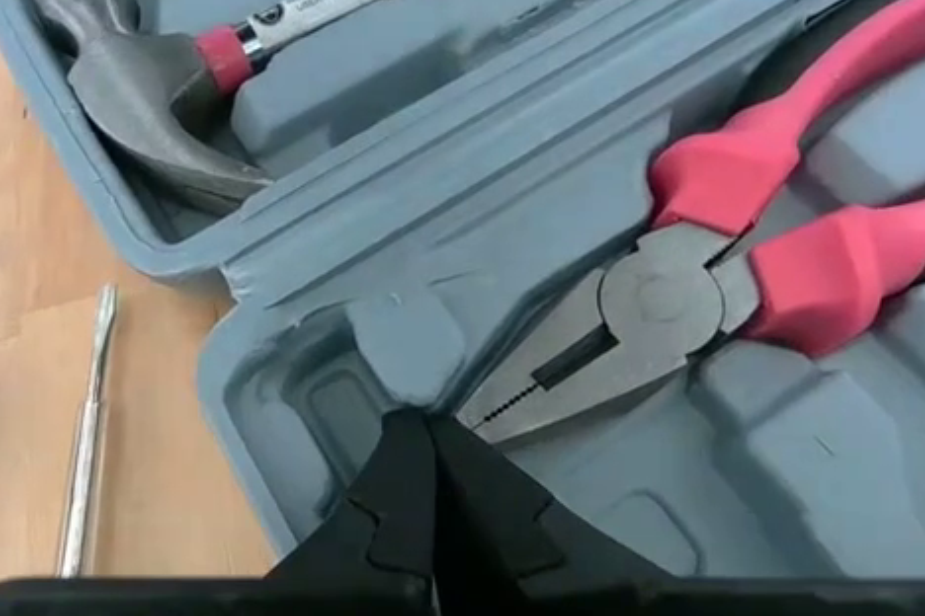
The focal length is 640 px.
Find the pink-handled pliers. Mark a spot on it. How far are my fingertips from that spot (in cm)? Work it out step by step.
Where the fingertips would meet: at (436, 448), depth ≈ 11.0 cm
Pink-handled pliers: at (795, 293), depth ≈ 10.5 cm
Forward = object depth - fingertip depth = 10.5 - 11.0 = -0.5 cm
Right of the fingertips ≈ 5.9 cm
Down from the fingertips ≈ -2.6 cm
Total distance = √(forward² + right² + down²) = √((-0.5)² + 5.9² + (-2.6)²) = 6.5 cm
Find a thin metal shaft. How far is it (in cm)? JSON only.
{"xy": [84, 484], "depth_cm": 12.0}
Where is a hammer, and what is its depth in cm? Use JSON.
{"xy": [155, 81], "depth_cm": 12.7}
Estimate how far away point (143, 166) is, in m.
0.12
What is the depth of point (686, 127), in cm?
11.9
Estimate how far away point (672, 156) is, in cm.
11.3
